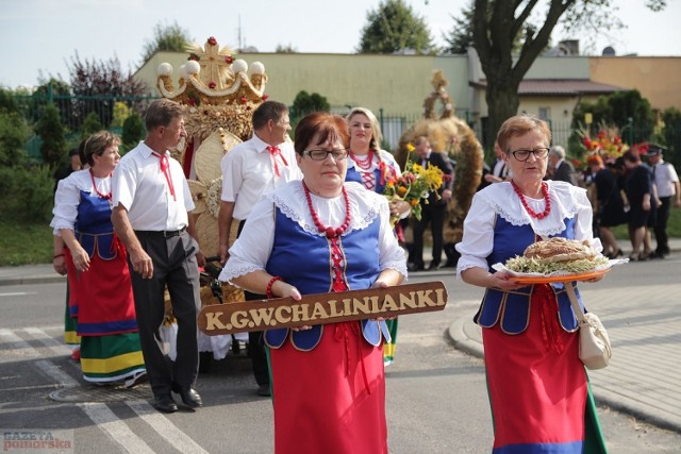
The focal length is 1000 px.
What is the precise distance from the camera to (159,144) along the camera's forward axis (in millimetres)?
7340

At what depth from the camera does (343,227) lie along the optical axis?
175 inches

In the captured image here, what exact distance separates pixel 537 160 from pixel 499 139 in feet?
0.78

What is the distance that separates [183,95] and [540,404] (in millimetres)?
5372

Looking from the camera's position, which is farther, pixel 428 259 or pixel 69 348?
pixel 428 259

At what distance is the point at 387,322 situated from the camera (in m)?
7.70

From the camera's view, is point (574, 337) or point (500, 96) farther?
point (500, 96)

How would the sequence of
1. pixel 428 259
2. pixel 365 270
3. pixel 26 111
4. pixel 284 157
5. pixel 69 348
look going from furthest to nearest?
pixel 26 111 > pixel 428 259 > pixel 69 348 > pixel 284 157 > pixel 365 270

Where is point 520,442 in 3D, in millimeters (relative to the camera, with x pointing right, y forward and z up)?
(807, 4461, -966)

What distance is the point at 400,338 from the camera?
400 inches

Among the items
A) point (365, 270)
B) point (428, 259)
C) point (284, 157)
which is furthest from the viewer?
point (428, 259)

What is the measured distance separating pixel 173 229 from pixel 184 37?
68.0 meters

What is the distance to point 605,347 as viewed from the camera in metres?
4.60

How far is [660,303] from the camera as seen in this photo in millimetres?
11594

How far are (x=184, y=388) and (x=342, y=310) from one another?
3.50 meters

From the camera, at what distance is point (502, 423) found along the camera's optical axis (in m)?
4.57

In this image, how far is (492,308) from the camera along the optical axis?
4773 mm

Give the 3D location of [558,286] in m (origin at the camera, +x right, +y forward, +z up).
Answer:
(1.03, 4.71, -0.28)

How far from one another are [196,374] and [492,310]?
3.32 m

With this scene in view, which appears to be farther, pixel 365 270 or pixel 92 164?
pixel 92 164

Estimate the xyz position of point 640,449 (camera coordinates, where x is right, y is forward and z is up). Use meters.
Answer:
(1.84, 6.12, -1.37)

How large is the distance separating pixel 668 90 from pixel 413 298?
51158 millimetres

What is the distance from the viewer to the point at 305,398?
421cm
